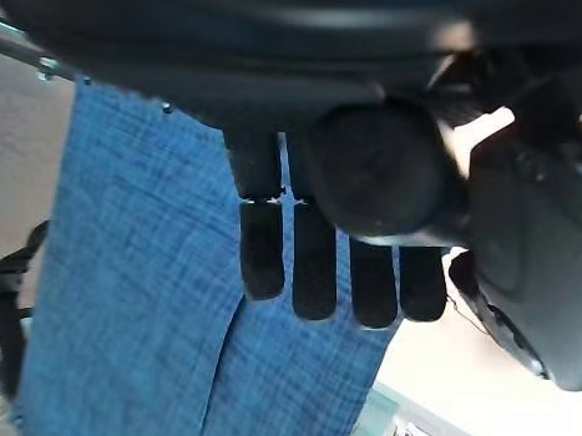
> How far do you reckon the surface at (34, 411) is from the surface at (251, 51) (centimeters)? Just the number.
56.1
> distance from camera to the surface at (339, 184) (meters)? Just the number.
0.075
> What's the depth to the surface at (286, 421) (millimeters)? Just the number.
236
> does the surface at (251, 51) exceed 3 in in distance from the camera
No.
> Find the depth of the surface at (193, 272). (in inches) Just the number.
12.5
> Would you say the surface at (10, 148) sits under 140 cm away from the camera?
Yes.
